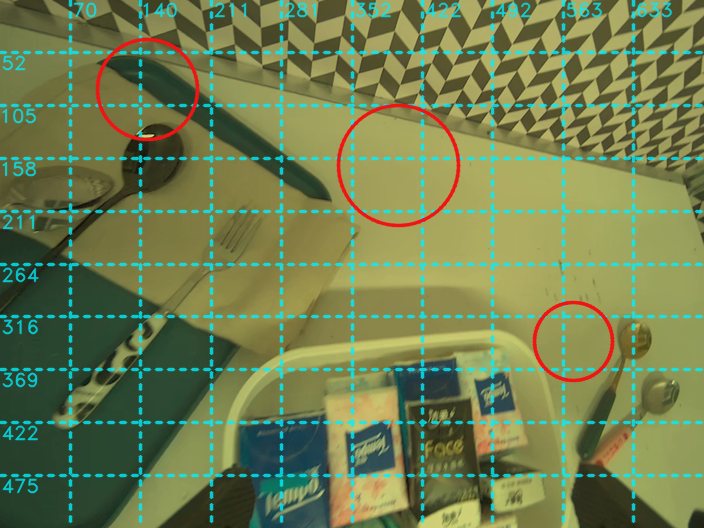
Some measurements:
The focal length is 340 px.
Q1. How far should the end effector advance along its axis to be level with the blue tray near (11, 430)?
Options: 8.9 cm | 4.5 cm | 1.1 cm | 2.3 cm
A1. 8.9 cm

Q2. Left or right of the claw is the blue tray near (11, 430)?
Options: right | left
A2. left

